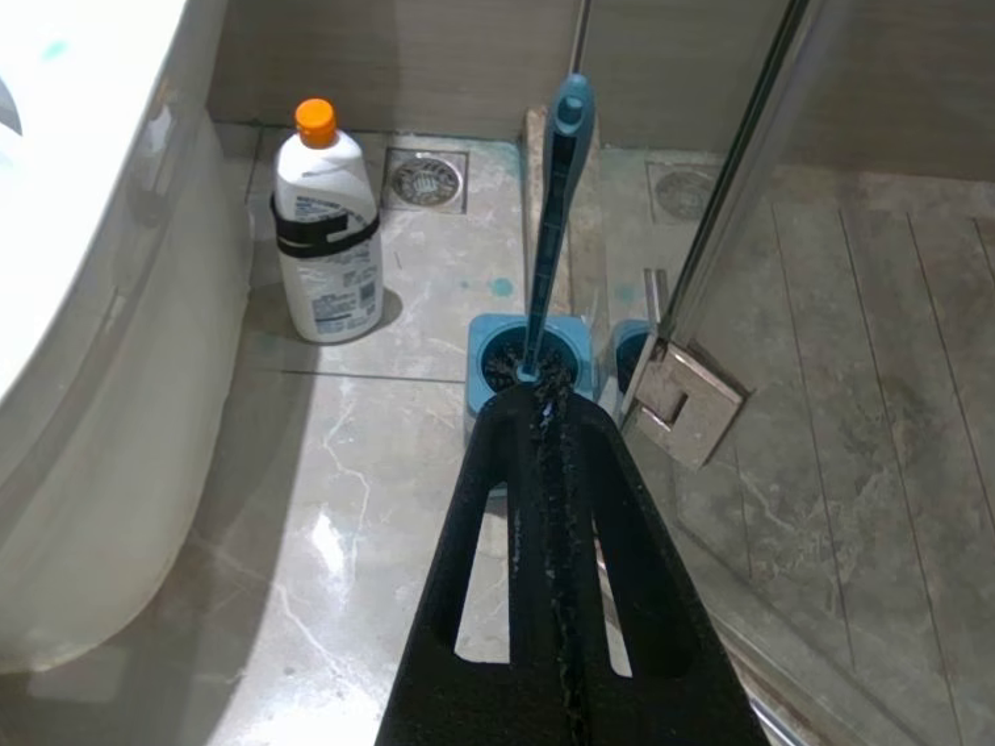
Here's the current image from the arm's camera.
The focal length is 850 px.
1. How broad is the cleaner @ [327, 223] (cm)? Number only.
8.8
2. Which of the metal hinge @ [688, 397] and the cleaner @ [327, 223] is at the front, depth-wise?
metal hinge
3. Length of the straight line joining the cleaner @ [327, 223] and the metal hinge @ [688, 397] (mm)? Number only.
359
